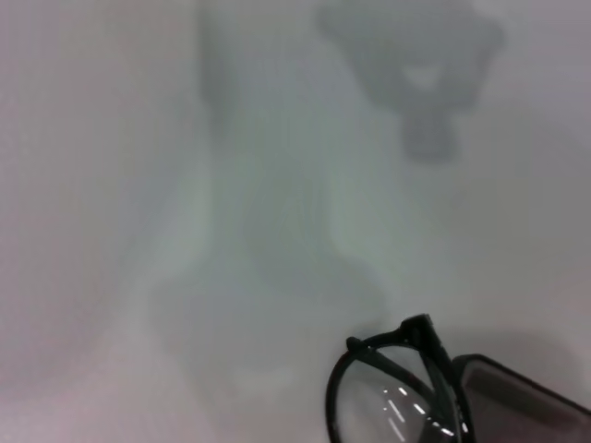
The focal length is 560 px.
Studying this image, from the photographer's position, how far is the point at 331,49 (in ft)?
0.905

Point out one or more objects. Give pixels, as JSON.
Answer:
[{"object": "overhanging lens", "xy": [392, 402]}]

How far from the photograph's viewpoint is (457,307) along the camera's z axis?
26.3 centimetres

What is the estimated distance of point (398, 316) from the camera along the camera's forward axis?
255 mm

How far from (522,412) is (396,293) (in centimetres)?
7.6

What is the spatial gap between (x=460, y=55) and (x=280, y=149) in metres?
0.114

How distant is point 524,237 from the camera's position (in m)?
0.281

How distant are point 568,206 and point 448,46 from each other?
0.104 meters

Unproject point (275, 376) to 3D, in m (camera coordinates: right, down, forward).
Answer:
(-0.011, 0.064, 0.235)

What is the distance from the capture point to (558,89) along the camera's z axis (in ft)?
1.010

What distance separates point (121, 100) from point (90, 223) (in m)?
0.056

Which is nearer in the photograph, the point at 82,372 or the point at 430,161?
the point at 82,372

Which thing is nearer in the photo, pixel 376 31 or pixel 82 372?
pixel 82 372

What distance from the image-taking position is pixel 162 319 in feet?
0.747

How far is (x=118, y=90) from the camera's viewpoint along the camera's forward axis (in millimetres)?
243

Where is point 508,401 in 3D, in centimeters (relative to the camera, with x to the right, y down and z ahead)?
(9.2, 7.9, 25.2)

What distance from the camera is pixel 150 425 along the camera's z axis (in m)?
0.219
